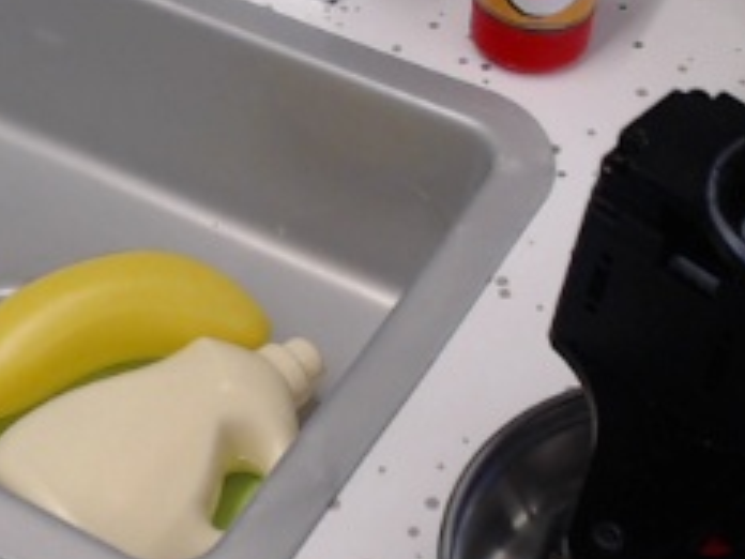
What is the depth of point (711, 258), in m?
0.309
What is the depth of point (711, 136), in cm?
31.8
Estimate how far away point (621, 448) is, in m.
0.324
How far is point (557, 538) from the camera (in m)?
0.329
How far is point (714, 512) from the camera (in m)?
0.317
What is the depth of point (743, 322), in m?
0.310
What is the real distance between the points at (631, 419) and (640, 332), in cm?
1.5
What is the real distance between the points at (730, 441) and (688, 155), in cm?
4.9
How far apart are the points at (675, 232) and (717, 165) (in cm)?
1.3
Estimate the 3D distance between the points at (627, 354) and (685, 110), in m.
0.043
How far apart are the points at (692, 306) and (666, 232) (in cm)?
1.4
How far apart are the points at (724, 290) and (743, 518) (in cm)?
9.5
